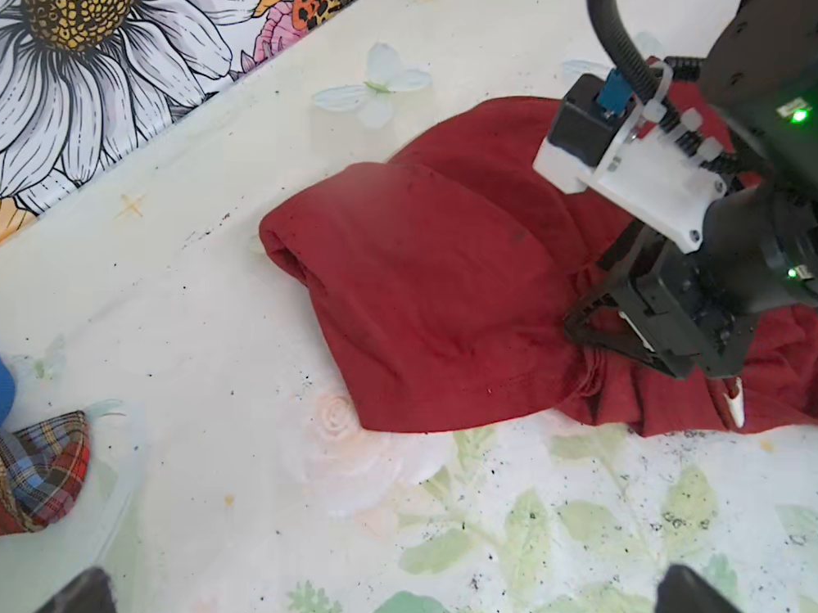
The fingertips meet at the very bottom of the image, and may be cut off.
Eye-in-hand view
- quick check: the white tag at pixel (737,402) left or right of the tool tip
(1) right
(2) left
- (1)
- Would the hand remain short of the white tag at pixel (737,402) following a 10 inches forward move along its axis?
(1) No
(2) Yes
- (1)
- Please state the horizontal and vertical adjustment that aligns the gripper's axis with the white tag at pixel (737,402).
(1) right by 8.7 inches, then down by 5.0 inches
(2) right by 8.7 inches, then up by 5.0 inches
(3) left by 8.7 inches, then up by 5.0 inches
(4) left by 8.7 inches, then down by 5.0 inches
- (1)
